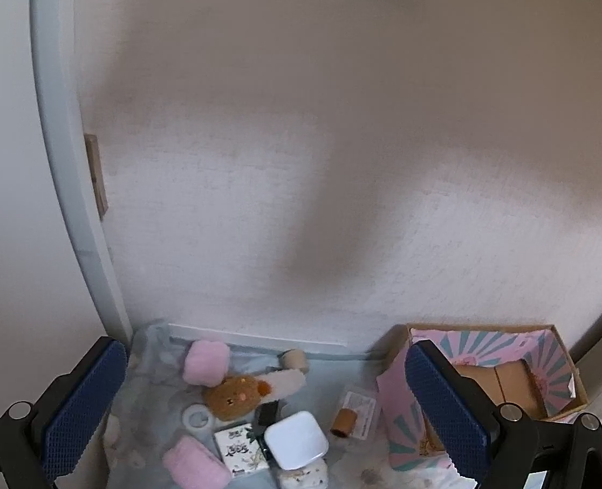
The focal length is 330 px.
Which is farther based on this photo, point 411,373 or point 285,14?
point 285,14

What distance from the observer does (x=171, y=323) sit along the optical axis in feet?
1.321

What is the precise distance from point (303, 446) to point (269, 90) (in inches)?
13.49

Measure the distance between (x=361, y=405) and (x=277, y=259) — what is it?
21.7cm

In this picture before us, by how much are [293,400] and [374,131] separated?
0.314 meters

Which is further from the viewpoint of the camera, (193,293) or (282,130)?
(193,293)

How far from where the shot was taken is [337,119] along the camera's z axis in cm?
25.5

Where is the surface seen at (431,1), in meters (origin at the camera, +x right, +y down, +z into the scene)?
(0.104, -0.182, 0.185)

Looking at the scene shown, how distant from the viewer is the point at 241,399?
34.2 cm

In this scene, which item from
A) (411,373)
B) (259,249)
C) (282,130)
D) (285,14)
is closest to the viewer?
(411,373)

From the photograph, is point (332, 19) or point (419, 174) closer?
point (332, 19)

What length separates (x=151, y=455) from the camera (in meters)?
0.296

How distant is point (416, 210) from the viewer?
302 millimetres

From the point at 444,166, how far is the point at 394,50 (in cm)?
11.1

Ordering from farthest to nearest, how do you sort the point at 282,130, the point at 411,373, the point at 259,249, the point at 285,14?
the point at 259,249 → the point at 282,130 → the point at 285,14 → the point at 411,373

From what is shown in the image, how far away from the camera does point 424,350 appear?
0.300 feet

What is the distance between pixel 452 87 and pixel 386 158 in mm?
87

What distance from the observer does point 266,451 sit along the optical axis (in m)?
0.313

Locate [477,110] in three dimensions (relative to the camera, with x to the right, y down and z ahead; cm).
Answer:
(15.2, -11.3, 23.6)

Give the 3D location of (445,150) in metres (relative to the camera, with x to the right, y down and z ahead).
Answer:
(0.128, -0.082, 0.264)

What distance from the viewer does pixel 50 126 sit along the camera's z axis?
216mm

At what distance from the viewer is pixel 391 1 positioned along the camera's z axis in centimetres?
18.9

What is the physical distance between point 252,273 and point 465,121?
0.267m
